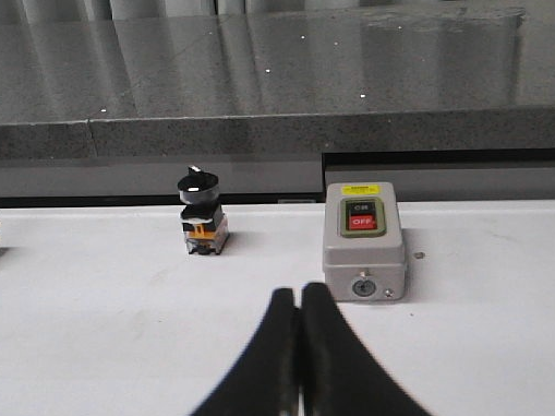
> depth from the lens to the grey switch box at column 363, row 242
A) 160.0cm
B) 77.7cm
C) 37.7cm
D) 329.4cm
C
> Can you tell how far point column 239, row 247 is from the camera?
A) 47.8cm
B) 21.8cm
A
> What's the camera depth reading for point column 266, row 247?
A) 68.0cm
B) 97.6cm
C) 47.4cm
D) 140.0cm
C
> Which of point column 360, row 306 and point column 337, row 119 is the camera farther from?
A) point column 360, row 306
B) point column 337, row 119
B
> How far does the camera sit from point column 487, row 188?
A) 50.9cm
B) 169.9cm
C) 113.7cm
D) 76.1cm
A
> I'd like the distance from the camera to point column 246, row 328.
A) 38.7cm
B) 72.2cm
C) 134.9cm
A
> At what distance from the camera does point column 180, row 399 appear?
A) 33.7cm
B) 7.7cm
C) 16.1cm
A
